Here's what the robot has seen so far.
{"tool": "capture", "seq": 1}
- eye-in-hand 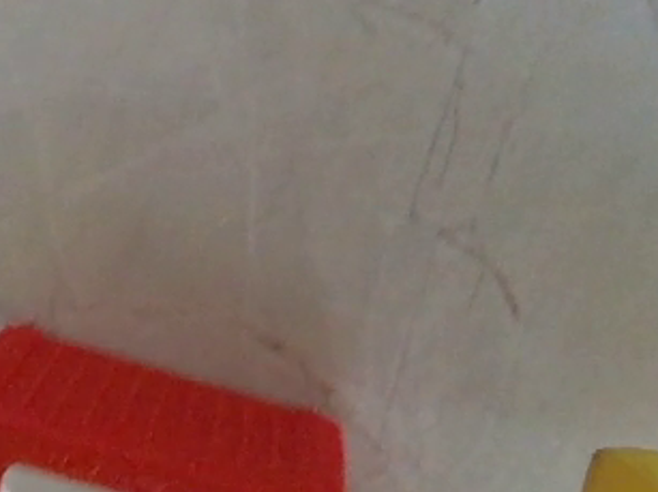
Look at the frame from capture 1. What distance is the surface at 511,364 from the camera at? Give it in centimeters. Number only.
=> 11.2
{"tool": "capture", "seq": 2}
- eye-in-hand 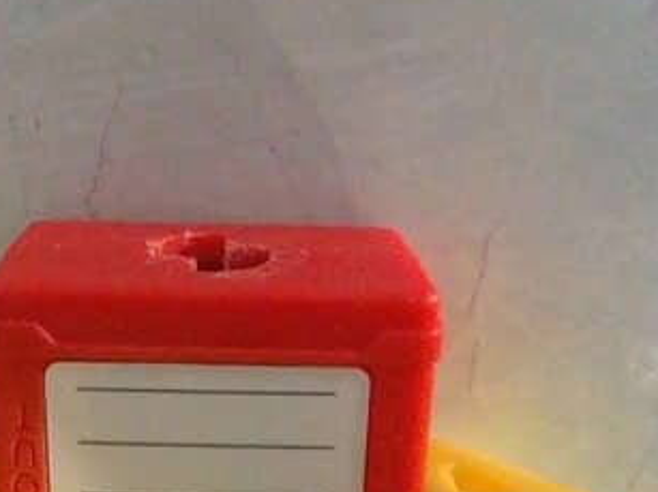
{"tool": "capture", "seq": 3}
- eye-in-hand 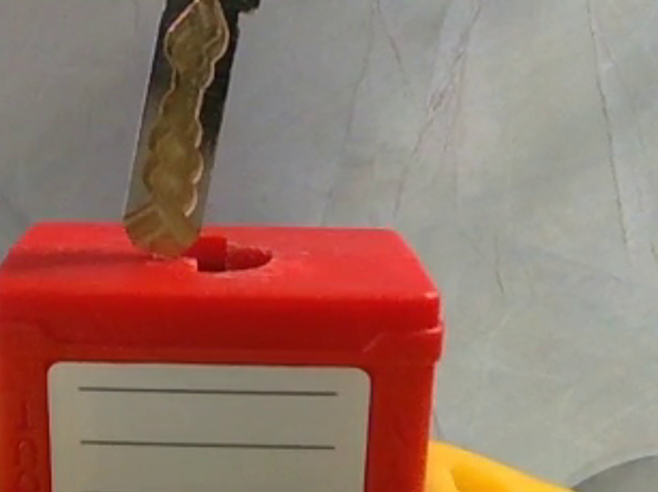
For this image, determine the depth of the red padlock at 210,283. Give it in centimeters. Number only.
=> 6.9
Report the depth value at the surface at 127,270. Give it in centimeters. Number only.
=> 7.1
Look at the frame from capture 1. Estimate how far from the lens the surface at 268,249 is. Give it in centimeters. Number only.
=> 10.6
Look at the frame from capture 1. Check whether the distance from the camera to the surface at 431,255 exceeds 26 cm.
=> nope
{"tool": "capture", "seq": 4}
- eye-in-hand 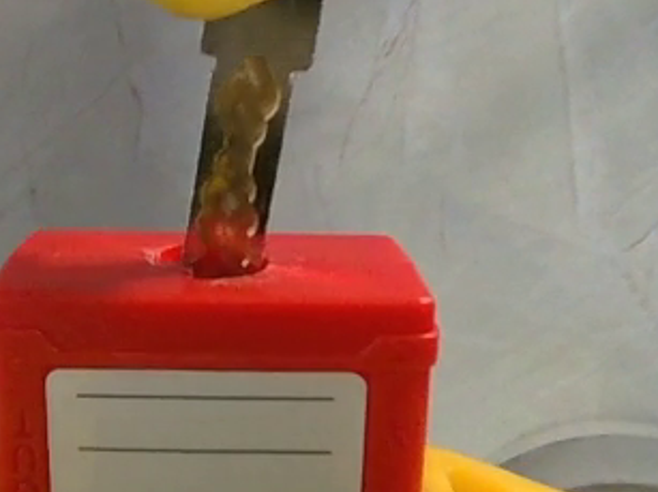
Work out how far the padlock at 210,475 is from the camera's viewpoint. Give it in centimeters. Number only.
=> 7.0
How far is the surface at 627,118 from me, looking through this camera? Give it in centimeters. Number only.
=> 25.4
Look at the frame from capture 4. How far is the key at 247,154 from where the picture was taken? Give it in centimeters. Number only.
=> 7.0
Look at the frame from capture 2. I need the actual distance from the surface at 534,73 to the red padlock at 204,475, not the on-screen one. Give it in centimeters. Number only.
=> 5.1
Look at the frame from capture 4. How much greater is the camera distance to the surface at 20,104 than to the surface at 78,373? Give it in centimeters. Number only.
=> 23.9
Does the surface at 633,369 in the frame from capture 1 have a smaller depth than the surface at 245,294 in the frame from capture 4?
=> nope
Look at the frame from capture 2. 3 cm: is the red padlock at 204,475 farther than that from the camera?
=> yep
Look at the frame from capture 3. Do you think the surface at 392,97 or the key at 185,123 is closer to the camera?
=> key at 185,123
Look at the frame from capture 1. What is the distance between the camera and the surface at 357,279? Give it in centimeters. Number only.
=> 10.8
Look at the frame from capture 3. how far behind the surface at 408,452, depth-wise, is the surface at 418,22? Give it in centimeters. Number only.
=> 22.9
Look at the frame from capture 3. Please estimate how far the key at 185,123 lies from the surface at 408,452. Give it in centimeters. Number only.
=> 3.3
